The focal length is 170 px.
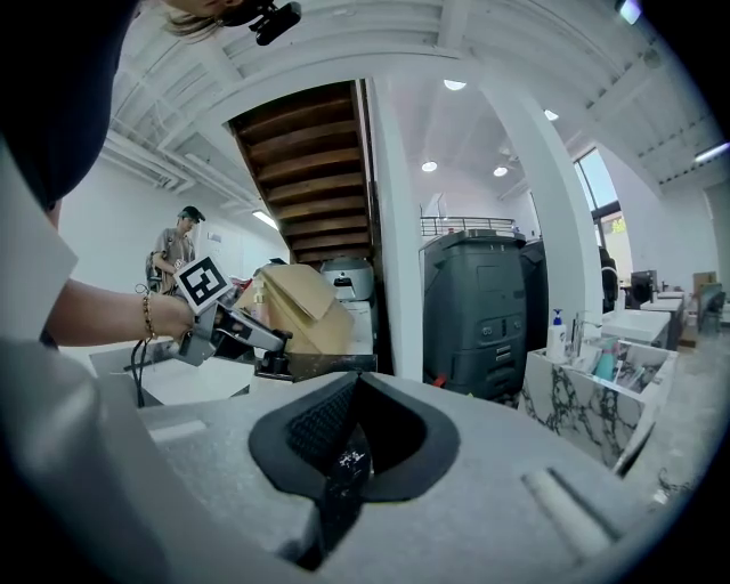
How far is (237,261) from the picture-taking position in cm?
281.8

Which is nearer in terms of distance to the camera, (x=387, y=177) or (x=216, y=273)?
(x=216, y=273)

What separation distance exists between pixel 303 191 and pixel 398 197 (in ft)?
4.733

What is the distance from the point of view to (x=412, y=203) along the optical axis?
73.4cm

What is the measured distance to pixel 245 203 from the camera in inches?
91.10

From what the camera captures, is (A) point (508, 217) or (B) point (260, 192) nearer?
(B) point (260, 192)

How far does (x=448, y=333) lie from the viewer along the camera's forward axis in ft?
2.649

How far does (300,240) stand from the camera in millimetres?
2381

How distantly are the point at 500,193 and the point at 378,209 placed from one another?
17.682ft

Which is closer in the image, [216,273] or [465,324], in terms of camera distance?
[216,273]

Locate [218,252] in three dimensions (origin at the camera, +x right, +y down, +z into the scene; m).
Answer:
(-2.478, -0.617, 2.365)

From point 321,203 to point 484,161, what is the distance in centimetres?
522.1

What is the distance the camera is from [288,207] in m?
1.939

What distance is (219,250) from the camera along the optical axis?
2391 mm

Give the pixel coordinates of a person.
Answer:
(176, 245)

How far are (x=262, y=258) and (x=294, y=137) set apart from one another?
2.840 m

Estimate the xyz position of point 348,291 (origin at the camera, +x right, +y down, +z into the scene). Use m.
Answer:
(-0.145, 0.022, 1.521)

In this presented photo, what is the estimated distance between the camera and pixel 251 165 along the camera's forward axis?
4.591 feet
